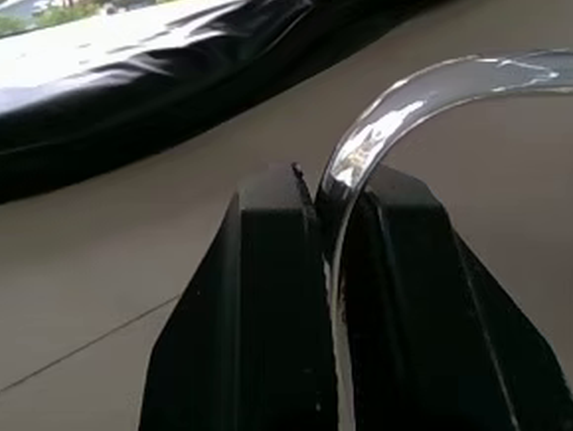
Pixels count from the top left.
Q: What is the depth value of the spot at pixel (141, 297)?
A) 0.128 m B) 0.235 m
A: B)
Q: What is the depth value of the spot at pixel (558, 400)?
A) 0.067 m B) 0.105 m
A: A)
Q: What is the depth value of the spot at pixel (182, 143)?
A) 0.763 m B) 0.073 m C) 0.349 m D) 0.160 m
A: C)
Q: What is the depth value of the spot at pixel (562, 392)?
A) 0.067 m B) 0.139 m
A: A)
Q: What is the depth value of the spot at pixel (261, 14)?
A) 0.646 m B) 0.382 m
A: B)
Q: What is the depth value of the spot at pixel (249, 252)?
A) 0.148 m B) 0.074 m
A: B)
